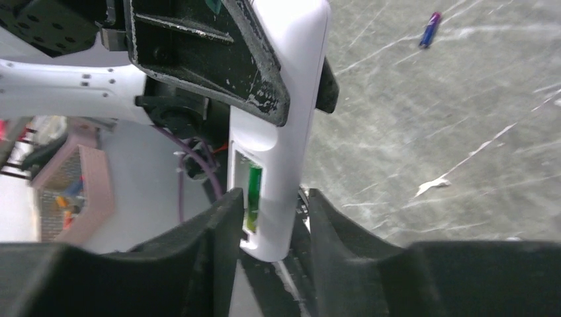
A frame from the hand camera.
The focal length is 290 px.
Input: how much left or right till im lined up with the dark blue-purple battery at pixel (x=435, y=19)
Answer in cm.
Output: Maybe 18.3 cm right.
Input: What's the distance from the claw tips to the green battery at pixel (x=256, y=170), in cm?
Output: 1.7 cm in a straight line.
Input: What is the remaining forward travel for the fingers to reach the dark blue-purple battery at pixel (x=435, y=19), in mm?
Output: About 262 mm along the axis.
